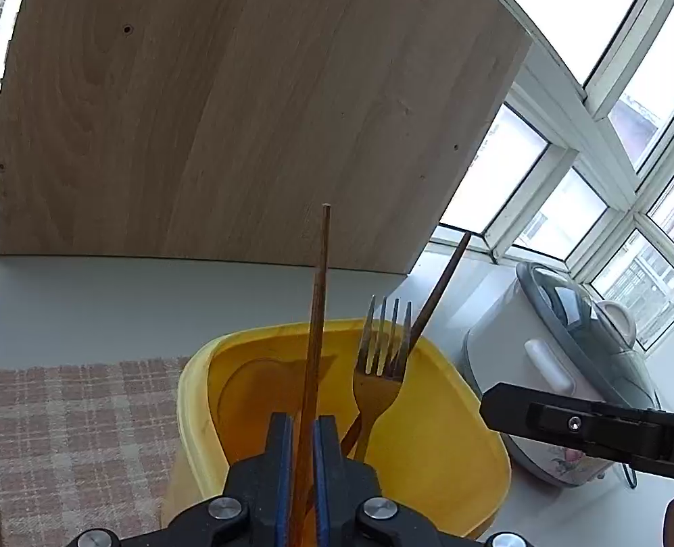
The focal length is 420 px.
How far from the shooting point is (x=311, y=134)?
0.399m

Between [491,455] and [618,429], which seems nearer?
[618,429]

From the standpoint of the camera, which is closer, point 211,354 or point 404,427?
point 211,354

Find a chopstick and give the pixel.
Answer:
(319,314)

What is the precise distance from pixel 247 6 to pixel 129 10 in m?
0.095

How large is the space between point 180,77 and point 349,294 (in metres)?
0.317

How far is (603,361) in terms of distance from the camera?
396 mm

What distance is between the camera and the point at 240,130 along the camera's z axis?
0.356m

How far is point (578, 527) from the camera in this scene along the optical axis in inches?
14.82

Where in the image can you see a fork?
(383, 361)

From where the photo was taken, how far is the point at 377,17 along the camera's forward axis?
352 millimetres

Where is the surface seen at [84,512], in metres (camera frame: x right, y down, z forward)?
(-0.143, 0.134, 0.176)

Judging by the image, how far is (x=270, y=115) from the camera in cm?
36.3

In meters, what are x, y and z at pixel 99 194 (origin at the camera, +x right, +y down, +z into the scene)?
(-0.201, -0.073, 0.312)

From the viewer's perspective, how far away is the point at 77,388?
235 mm

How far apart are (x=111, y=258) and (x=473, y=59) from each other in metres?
0.464

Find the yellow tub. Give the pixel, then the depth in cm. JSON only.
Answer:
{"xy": [468, 435], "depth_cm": 19.7}

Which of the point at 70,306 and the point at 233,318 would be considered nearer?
the point at 70,306

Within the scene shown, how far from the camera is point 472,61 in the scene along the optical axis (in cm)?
44.6

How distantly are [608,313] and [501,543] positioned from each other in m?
0.462
